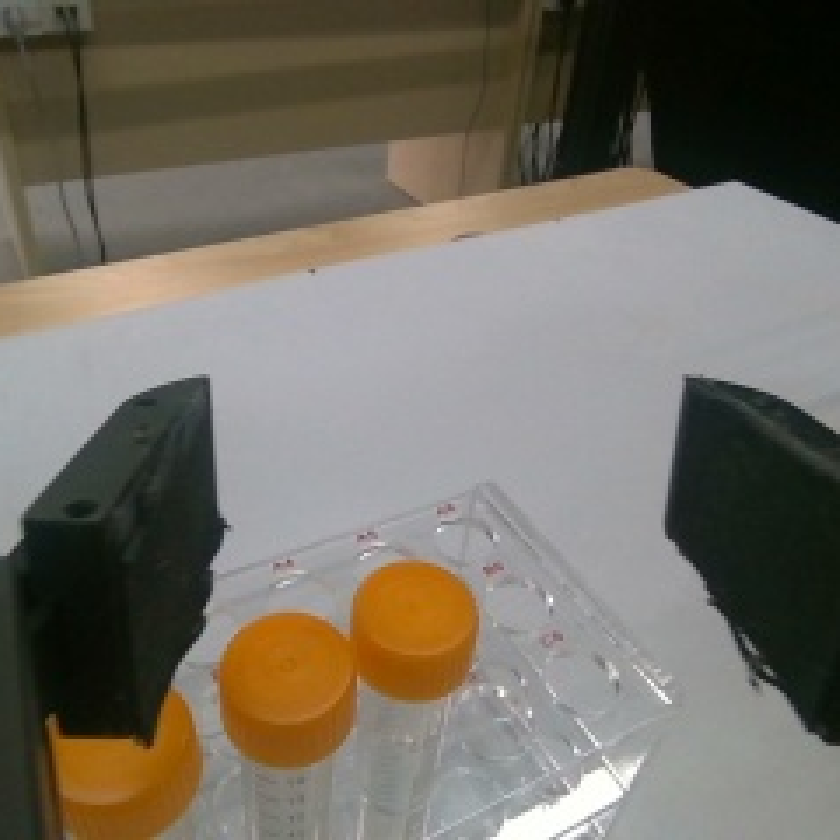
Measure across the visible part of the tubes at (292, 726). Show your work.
Actual span ≈ 1.9 cm
Endpoints: (225, 726), (351, 726)
Apparent span = 351 - 225 = 126 px
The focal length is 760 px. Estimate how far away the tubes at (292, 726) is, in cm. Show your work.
Distance = focal length × actual span / apparent span = 760 × 1.9 / 126 = 11.5 cm
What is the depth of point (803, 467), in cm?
7.7
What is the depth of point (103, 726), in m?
0.077
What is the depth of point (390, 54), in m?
1.615
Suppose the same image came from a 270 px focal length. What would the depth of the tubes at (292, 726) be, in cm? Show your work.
Distance = focal length × actual span / apparent span = 270 × 1.9 / 126 = 4.1 cm
